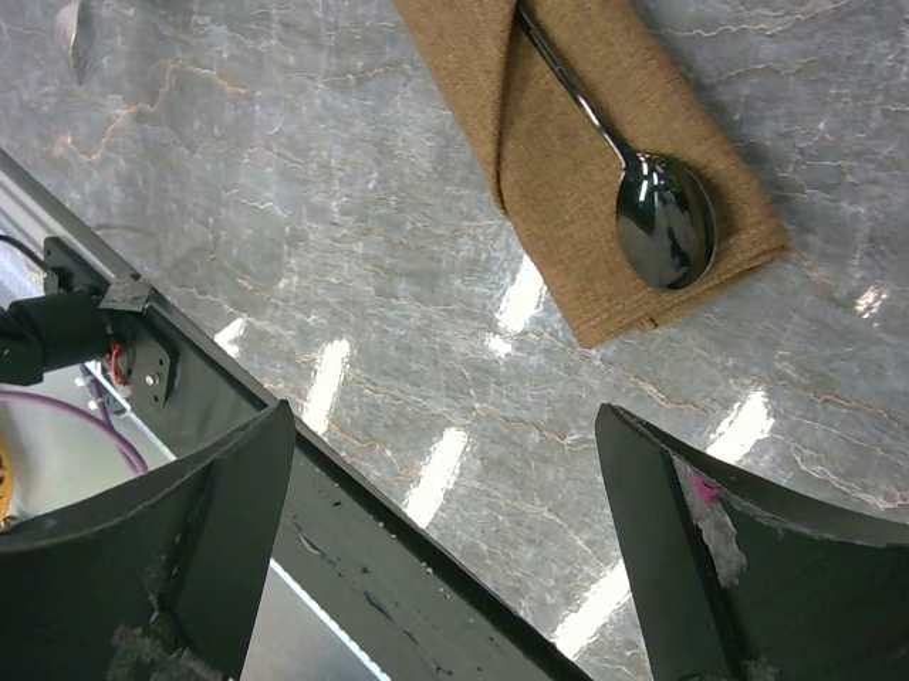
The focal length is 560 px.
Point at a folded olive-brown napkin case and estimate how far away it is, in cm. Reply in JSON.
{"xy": [561, 243], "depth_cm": 23.7}
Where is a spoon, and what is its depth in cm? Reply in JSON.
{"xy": [666, 220], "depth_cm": 19.5}
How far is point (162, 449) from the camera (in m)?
0.50
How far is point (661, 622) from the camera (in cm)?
10.7
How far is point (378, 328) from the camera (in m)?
0.33
